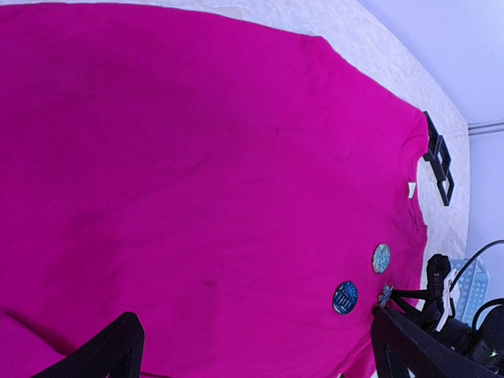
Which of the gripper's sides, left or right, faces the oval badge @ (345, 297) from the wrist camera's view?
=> Right
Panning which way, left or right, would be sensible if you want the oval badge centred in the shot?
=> Right
